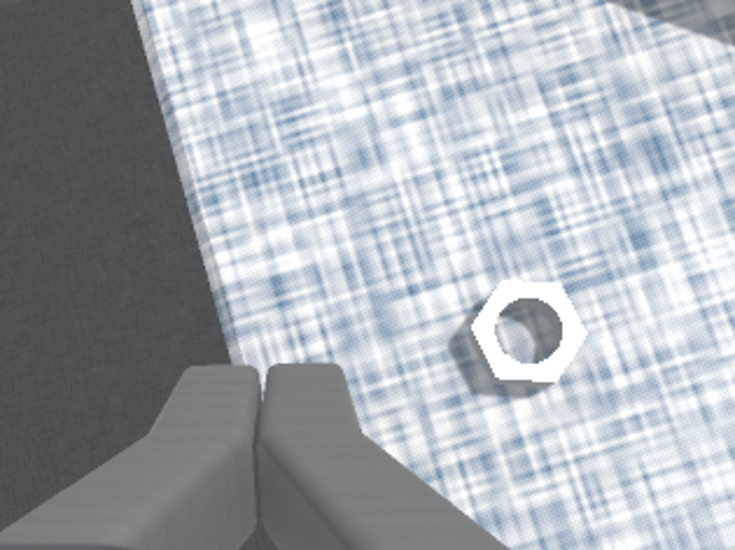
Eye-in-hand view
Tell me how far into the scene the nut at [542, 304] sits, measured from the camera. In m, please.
0.123
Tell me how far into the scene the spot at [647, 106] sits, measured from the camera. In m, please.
0.134
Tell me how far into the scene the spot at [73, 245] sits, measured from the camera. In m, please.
0.922
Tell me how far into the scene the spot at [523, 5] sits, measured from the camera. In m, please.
0.138
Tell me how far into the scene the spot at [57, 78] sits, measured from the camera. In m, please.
0.963
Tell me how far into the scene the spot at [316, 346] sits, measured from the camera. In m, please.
0.128
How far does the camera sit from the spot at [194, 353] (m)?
0.894
